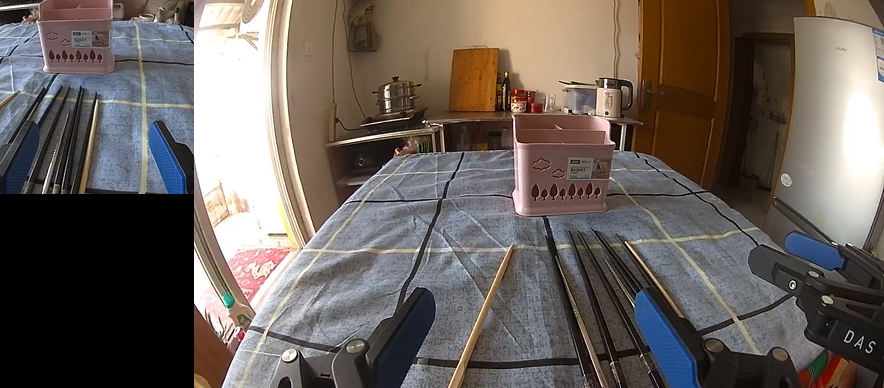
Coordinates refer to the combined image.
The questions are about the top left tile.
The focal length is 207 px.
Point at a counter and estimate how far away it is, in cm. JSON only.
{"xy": [188, 116], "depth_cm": 27.6}
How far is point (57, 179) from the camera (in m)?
0.20
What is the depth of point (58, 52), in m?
0.41
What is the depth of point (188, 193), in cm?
6.2
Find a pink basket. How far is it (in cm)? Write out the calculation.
Location: (77, 40)
Opposite edges: (39, 36), (111, 34)
Size in pixels = √((111 - 39)² + (36 - 34)²) = 72 px
Real size ≈ 13.8 cm
Depth = focal length × real size / size in pixels = 207 × 13.8 / 72 = 39.7 cm
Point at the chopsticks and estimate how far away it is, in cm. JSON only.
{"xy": [65, 142], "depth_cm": 25.0}
